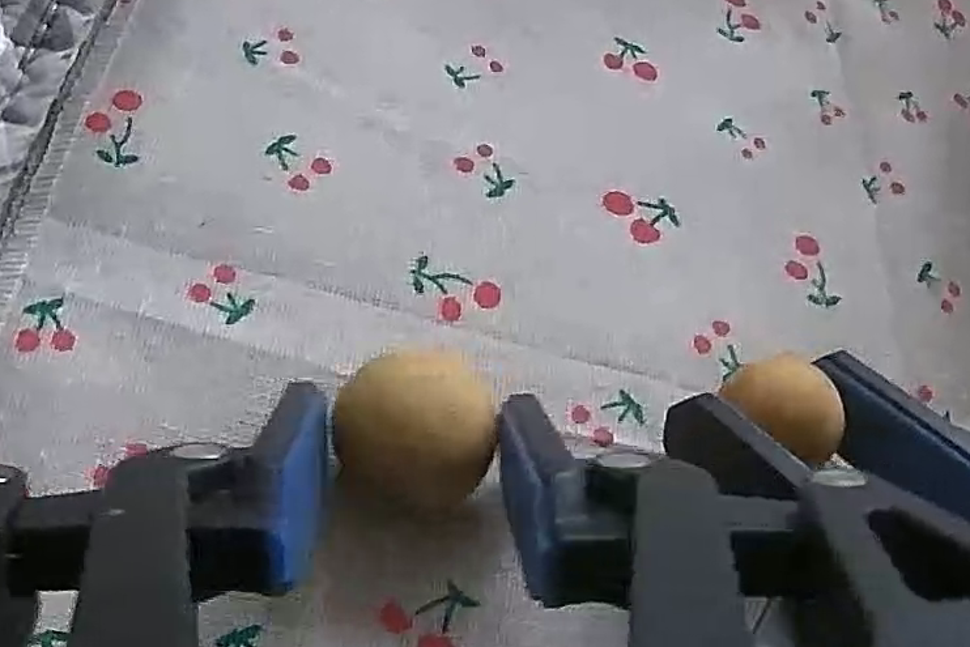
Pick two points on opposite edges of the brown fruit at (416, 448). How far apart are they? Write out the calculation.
Actual size ~ 2.6 cm
Edge pixels: (416, 349), (416, 511)
Apparent size = 511 - 349 = 162 px
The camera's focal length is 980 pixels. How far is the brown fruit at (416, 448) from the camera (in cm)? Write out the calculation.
Depth = focal length * actual size / apparent size = 980 * 2.6 / 162 = 15.7 cm
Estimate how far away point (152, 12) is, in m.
0.21
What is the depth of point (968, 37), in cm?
27.1
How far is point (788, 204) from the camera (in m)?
0.22
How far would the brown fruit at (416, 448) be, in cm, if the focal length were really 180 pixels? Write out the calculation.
Depth = focal length * actual size / apparent size = 180 * 2.6 / 162 = 2.9 cm
